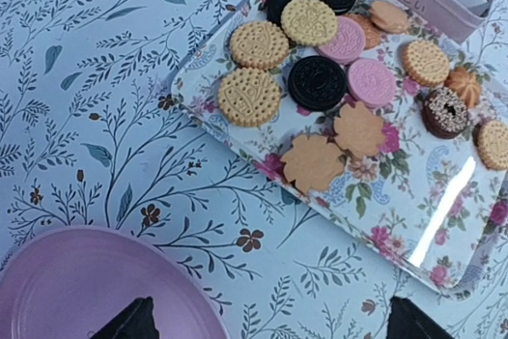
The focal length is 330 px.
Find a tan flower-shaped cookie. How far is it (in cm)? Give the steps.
Location: (313, 160)
Edge pixels: (293, 146), (332, 181)
Size in pixels = √((332 - 293)² + (181 - 146)²) = 52 px
Actual size ≈ 3.7 cm
Depth = focal length × actual size / size in pixels = 330 × 3.7 / 52 = 23.5 cm
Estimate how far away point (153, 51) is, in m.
0.266
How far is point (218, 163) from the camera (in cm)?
24.5
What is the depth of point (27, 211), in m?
0.221
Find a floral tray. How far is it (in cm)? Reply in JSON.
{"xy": [422, 203], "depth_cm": 24.5}
